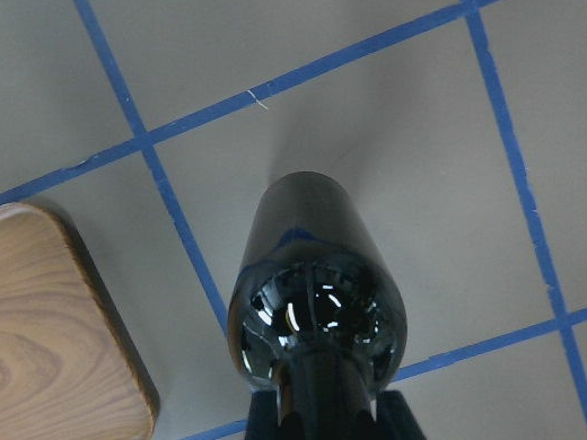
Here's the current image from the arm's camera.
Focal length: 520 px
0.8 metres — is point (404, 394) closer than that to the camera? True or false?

True.

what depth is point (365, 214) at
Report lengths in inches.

15.0 inches.

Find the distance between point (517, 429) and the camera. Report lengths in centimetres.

41.5 centimetres.

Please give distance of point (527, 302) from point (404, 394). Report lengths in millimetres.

118 millimetres.

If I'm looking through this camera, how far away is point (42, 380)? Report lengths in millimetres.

425 millimetres.

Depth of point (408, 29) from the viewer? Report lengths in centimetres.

35.1 centimetres.

